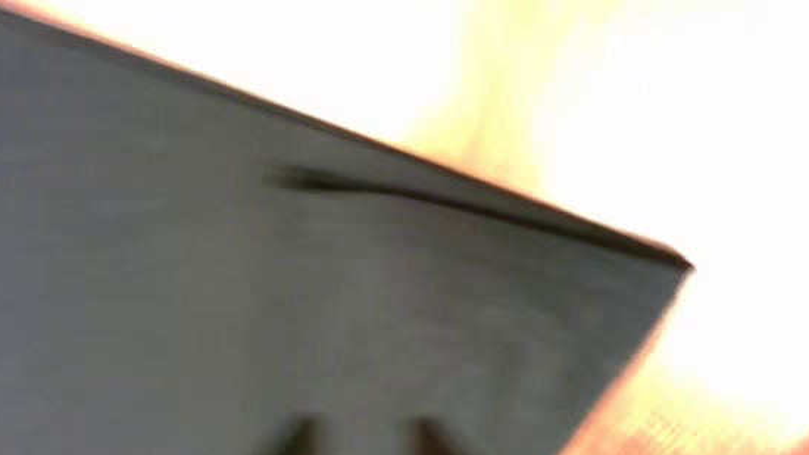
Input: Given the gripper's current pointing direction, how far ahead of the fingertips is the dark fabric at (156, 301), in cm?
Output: 10.9 centimetres
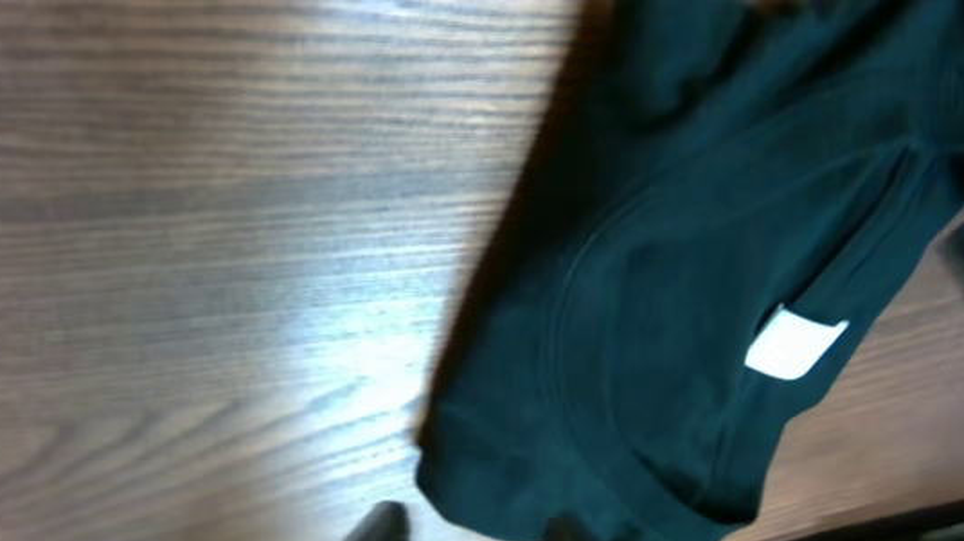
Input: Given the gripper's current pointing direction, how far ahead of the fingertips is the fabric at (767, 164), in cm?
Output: 10.9 centimetres
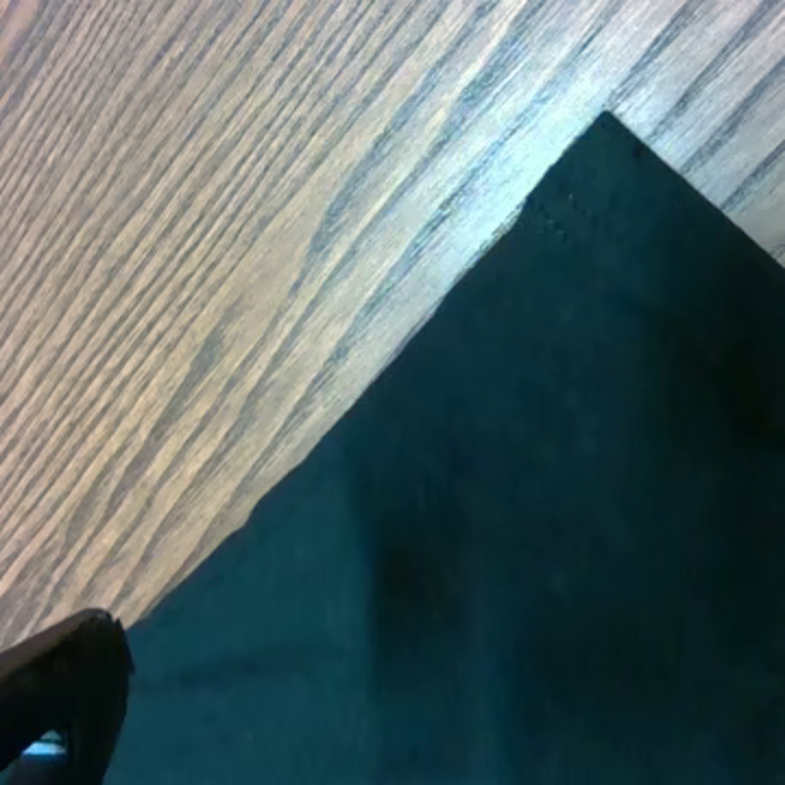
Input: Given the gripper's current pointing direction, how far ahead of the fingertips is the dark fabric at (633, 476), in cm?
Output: 4.8 centimetres
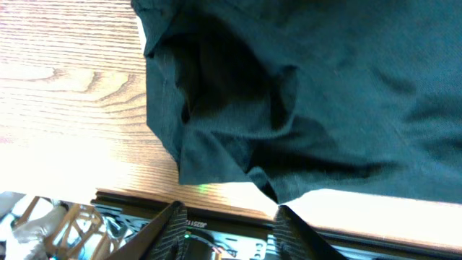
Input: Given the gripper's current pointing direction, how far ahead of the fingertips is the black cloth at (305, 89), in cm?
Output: 8.1 centimetres
